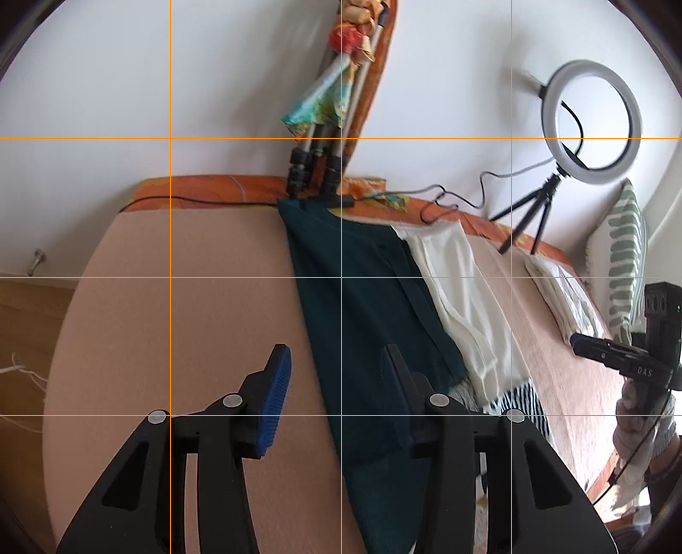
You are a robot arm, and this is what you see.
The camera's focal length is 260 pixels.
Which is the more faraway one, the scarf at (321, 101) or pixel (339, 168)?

pixel (339, 168)

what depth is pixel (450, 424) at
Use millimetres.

about 63 mm

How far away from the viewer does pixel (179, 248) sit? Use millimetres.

about 265 mm

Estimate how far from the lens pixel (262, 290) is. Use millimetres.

about 256 mm

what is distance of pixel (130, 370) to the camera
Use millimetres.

about 168 mm

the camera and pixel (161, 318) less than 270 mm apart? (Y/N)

Y

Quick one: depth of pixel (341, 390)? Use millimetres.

about 203 mm

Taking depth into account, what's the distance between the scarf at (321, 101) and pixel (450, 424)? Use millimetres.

about 313 mm

